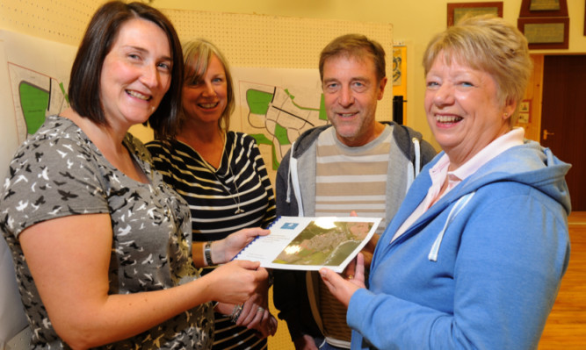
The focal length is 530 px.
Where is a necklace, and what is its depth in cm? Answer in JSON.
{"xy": [232, 176], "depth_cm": 133.2}
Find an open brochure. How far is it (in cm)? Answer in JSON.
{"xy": [310, 243], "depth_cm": 108.7}
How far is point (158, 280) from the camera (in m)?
0.964
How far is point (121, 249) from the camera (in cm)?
90.9
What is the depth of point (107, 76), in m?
0.945
